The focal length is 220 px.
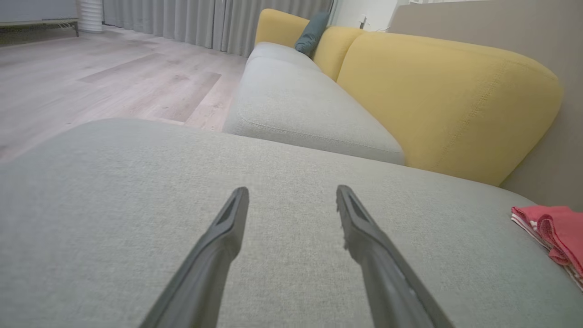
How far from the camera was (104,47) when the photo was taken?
6.584ft

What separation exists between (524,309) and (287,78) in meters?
0.98

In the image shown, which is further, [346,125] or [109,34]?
[109,34]

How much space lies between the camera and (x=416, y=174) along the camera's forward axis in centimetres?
46.2

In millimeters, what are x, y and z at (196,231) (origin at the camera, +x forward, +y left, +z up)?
(214, 92, -56)

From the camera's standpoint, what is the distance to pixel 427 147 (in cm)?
67.9

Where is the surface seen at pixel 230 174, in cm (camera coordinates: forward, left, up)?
(29.9, 8.2, 0.0)

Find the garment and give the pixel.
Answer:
[558,228]

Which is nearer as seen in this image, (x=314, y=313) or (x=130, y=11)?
(x=314, y=313)

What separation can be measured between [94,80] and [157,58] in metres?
0.95

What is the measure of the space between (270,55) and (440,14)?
103.8 cm

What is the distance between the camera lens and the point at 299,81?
3.153 feet

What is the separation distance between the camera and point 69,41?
6.319ft

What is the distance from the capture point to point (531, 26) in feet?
2.29

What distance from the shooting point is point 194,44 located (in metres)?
3.25

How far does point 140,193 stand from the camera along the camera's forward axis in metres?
0.24

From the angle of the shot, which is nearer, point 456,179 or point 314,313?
point 314,313

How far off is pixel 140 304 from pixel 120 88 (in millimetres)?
1635
